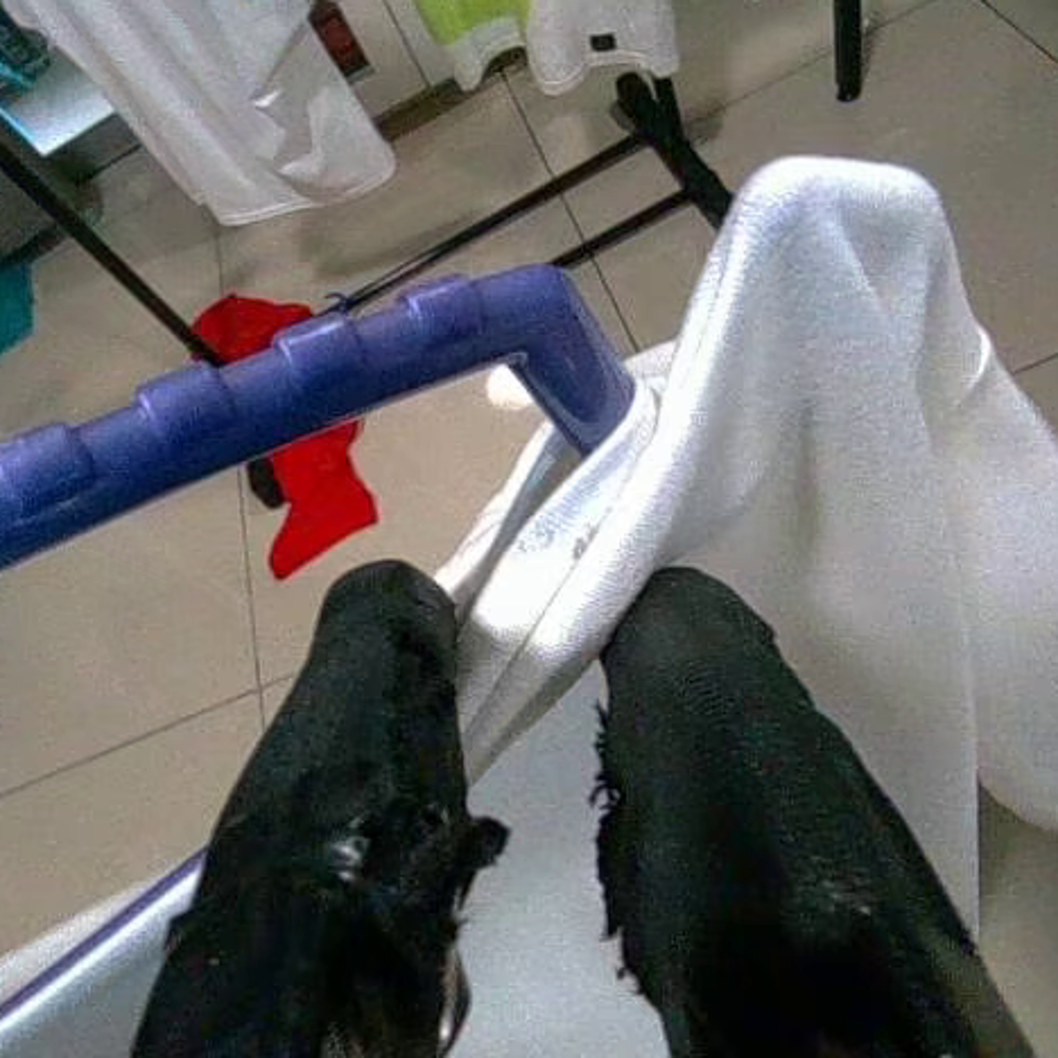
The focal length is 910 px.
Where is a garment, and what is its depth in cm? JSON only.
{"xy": [577, 23], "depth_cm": 87.8}
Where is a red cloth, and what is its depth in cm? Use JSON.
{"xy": [331, 505], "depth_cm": 104.3}
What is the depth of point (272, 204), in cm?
94.1
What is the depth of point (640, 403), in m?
0.105
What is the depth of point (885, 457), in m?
0.119
